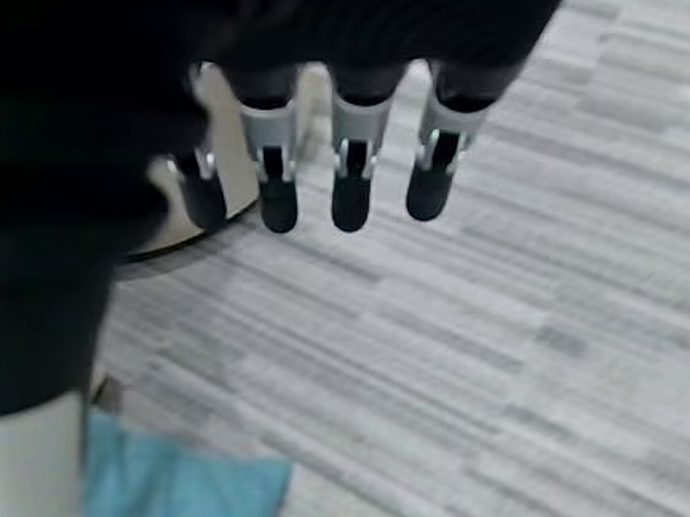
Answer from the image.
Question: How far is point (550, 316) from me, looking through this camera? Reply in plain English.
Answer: From where the picture was taken, point (550, 316) is about 65.6 cm away.

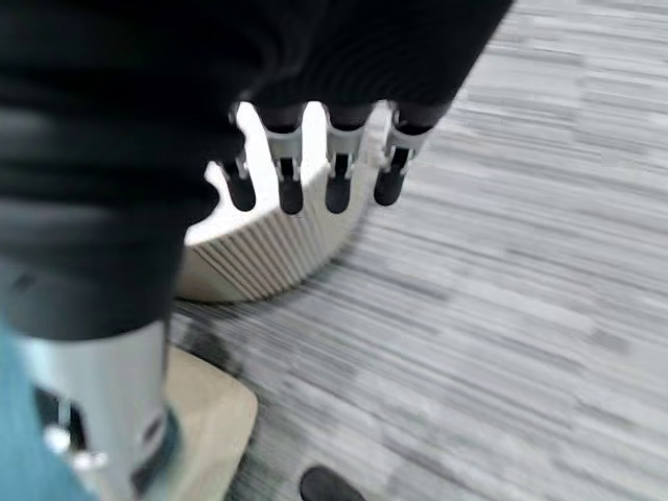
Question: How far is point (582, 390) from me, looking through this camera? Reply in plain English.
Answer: From where the picture was taken, point (582, 390) is about 49.6 cm away.

